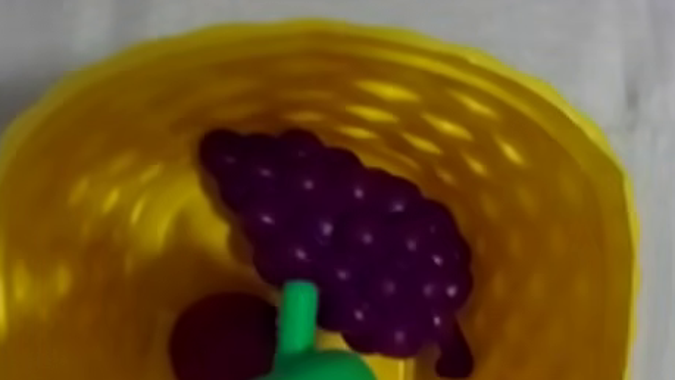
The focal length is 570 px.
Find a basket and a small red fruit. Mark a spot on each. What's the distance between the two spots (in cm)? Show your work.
Basket: pixel (75, 122), depth: about 15.7 cm
Small red fruit: pixel (221, 345), depth: about 21.9 cm
Difference in the image plane: about 8.3 cm
Depth difference = 21.9 - 15.7 = 6.2 cm
Total distance = sqrt(difference in the image plane^2 + depth difference^2) = sqrt(8.3^2 + 6.2^2) = 10.4 cm
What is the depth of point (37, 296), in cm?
17.2
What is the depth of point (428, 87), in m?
0.166
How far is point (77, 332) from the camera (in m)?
0.194
